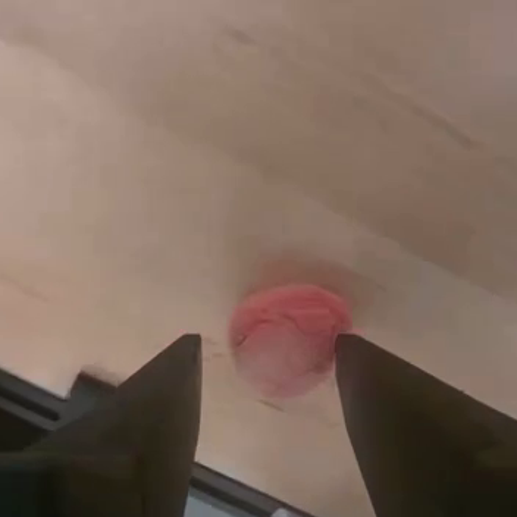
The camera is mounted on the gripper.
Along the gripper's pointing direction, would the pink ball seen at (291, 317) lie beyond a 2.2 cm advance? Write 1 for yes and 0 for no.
0
